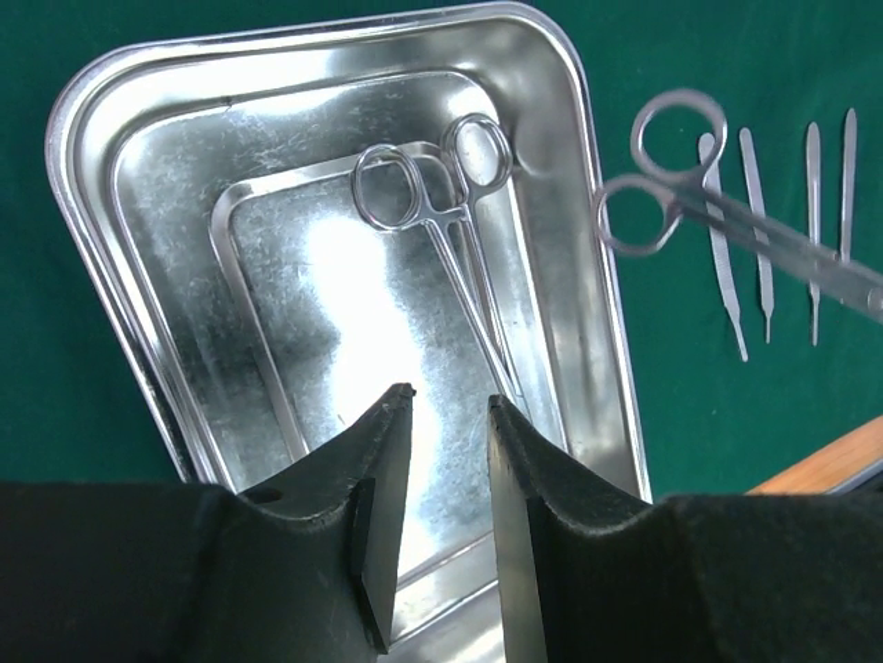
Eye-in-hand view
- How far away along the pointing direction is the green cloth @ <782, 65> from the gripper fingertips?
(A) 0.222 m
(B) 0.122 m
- A
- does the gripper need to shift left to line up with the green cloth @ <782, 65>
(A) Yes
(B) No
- B
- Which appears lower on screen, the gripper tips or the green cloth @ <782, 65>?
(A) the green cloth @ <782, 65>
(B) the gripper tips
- B
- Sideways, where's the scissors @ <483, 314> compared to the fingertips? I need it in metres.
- Right by 0.013 m.
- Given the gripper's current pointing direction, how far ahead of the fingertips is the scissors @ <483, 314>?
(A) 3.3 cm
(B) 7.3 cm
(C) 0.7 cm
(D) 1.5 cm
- B
